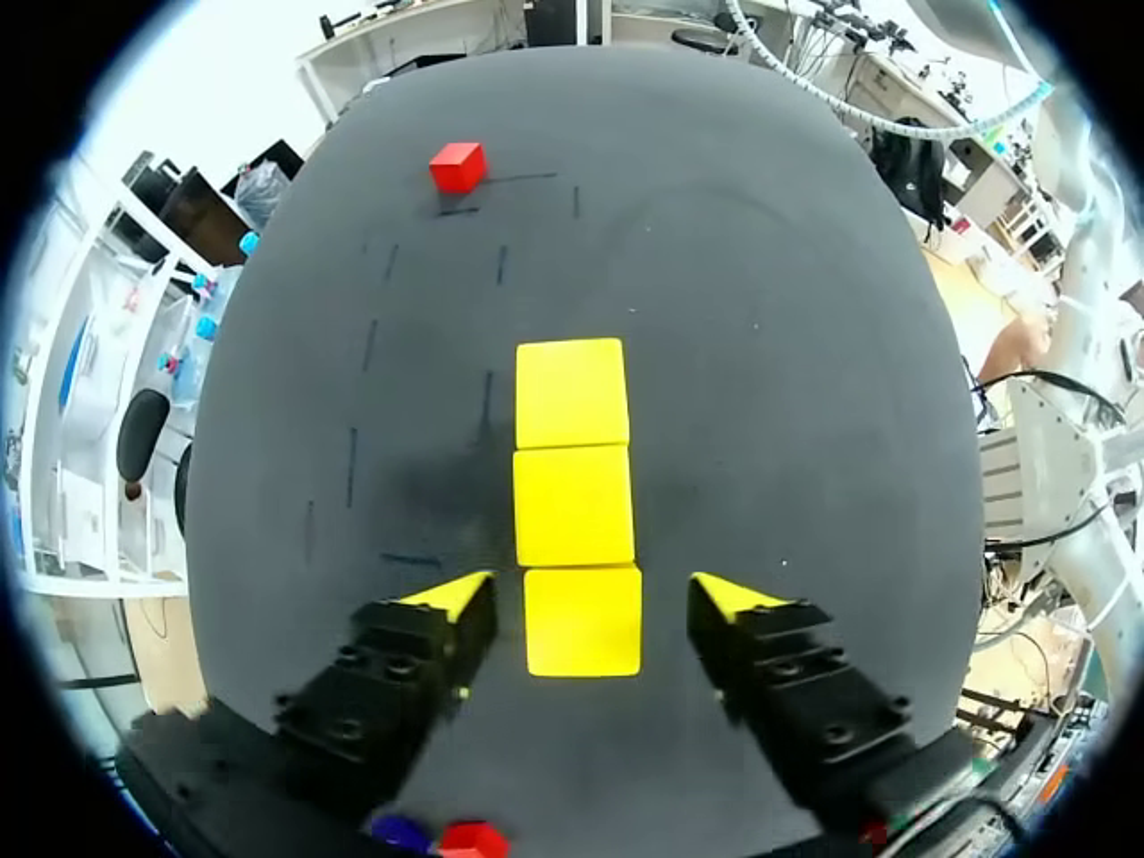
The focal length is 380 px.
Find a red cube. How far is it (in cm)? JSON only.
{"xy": [458, 168], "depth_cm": 20.7}
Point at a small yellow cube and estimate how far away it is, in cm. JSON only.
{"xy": [574, 492], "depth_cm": 9.5}
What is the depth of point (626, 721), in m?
0.157
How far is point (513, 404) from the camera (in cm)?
19.5
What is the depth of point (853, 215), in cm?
23.4
